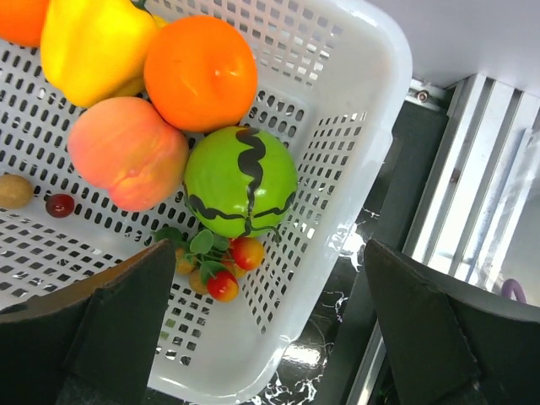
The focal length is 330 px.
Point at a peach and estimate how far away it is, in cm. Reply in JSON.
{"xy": [127, 161], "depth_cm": 21.2}
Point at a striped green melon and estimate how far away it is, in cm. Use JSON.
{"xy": [240, 180], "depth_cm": 20.7}
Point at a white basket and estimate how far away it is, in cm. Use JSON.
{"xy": [354, 126], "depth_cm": 21.4}
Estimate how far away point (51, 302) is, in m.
0.081
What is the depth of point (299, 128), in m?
0.290
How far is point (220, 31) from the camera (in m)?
0.213
